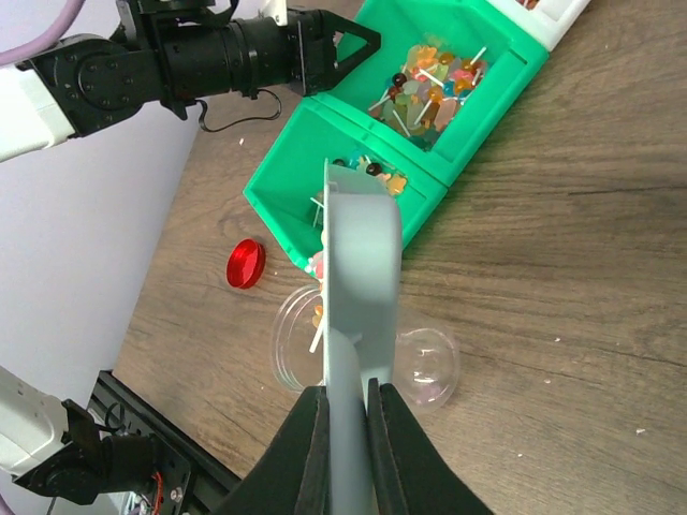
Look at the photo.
**Question:** Please determine whether the spot at pixel (54,130) is closer to the camera than the spot at pixel (275,311). Yes or no?
**Answer:** Yes.

**Question:** Compute the depth of the spot at pixel (91,178) in camera coordinates. I need it in cm. No need to be exact.
**Answer:** 73 cm.

**Question:** From where the camera stands, is the spot at pixel (340,446) or the spot at pixel (487,104) closer?
**Answer:** The spot at pixel (340,446).

**Question:** Is the spot at pixel (245,282) nearer the camera than the spot at pixel (122,212), or is it the reverse?
**Answer:** The spot at pixel (245,282).

**Question:** Please estimate how far the spot at pixel (487,104) lies from the spot at pixel (122,212). I need it in cm. No need to be exact.
**Answer:** 69 cm.

**Question:** Give an estimate of the distance between the spot at pixel (54,130) and the spot at pixel (275,311). I need it in cm. No need to be exact.
**Answer:** 27 cm.

**Question:** how far between the spot at pixel (340,446) and the spot at pixel (91,178)
I need it in cm. No need to be exact.
**Answer:** 81 cm.

